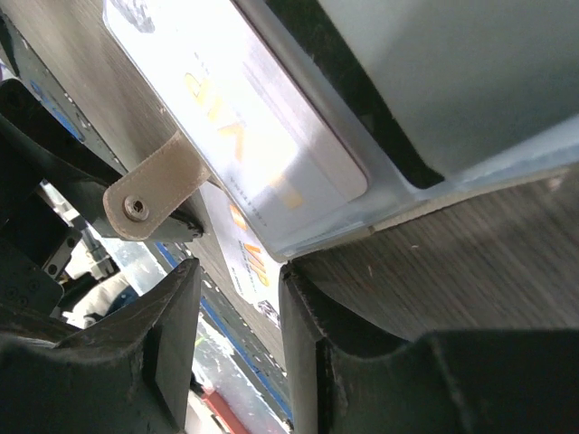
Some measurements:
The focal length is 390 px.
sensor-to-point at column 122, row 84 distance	6.7 inches.
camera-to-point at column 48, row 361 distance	1.5 inches.
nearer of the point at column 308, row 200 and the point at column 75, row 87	The point at column 308, row 200.
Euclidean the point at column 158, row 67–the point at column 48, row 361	3.6 inches.
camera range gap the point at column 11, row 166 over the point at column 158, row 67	2.9 inches.
